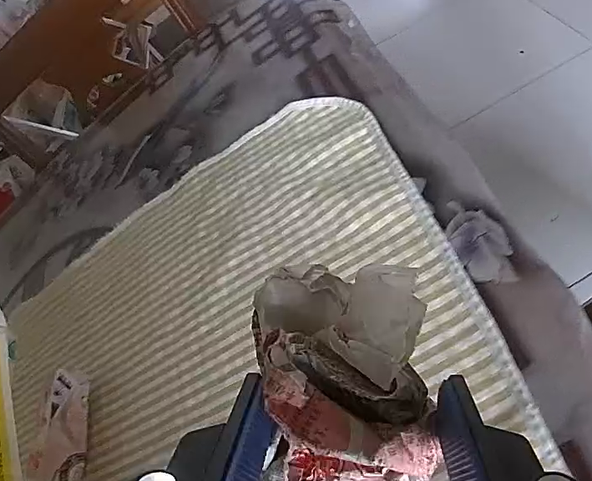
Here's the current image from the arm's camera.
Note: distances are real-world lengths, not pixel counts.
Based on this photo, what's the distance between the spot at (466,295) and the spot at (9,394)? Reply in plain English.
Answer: Somewhere around 22.5 cm.
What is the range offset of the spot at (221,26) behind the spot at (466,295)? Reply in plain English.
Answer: Roughly 39.3 cm.
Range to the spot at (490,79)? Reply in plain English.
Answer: 138.4 cm from the camera.
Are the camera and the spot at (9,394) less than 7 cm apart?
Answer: No.
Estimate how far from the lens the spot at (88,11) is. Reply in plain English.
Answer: Estimated at 68.3 cm.
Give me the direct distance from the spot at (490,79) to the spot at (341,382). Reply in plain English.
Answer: It comes to 148.3 cm.
